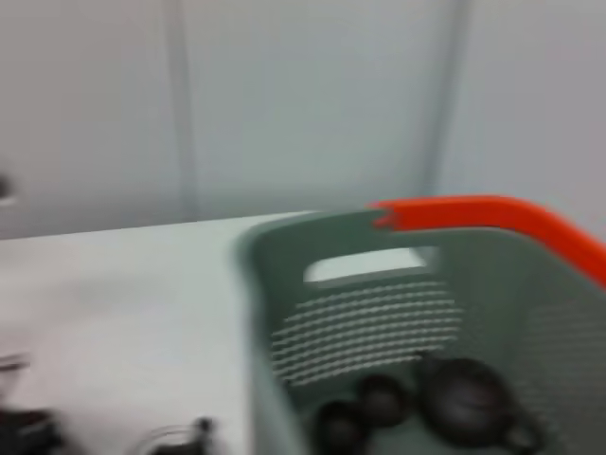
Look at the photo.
Distance from the point at <157, 145> to the bin at <379, 314>?
=> 38.2 centimetres
Would you say the point at <157, 145> is behind the point at <441, 203>, depth-wise, from the camera's view?
=> yes
Compare the depth of the point at <347, 123> and the bin at <379, 314>. Which is farther?
=> the point at <347, 123>
